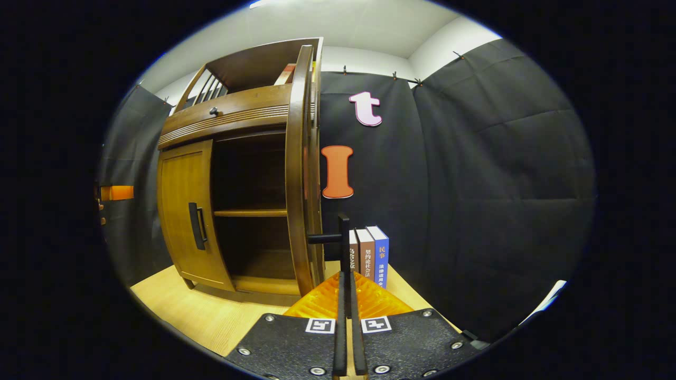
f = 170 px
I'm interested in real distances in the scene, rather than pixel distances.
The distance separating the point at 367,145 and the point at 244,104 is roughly 732 mm.
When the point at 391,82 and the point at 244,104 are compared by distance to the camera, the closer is the point at 244,104.
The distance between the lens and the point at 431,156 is 940 mm.
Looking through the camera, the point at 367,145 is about 948 mm away.
